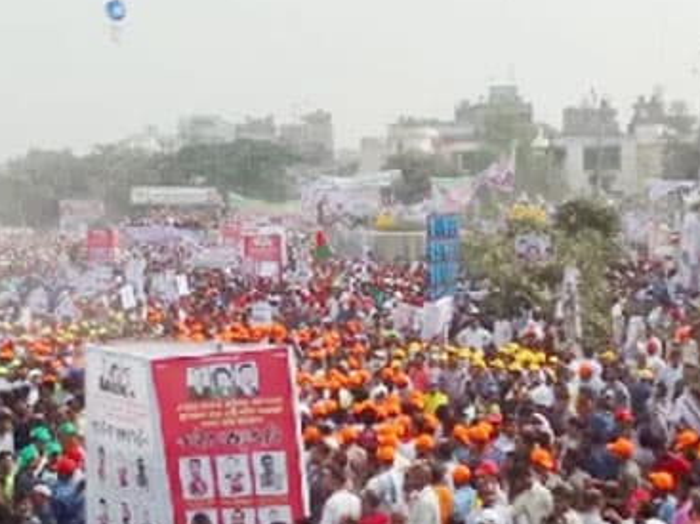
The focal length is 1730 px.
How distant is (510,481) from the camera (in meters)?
11.3

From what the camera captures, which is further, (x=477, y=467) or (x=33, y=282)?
(x=33, y=282)

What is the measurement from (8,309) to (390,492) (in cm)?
2206

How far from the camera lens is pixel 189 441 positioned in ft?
33.4

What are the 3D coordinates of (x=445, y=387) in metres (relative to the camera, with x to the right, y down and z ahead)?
(0.98, 1.30, 17.92)

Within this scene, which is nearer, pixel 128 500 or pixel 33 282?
pixel 128 500

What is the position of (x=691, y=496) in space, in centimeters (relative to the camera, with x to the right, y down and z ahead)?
(186, 128, 950)

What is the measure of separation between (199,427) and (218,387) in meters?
0.27

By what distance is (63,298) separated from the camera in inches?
1175

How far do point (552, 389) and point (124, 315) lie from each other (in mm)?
14000

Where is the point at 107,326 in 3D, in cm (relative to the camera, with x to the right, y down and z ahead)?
(-395, 106, 2810)

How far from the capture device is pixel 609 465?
492 inches

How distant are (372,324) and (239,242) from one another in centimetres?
1071

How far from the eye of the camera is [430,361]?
64.8 ft

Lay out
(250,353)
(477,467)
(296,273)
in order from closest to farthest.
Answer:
(250,353) < (477,467) < (296,273)

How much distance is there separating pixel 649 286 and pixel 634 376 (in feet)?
52.8

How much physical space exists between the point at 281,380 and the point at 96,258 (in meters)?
27.9

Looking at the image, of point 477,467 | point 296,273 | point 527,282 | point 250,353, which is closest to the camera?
point 250,353

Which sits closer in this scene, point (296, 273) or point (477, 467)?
point (477, 467)

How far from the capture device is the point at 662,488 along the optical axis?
10.8 meters

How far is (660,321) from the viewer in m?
25.4

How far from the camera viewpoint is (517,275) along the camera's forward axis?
28990 mm

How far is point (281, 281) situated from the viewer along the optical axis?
34.5 m
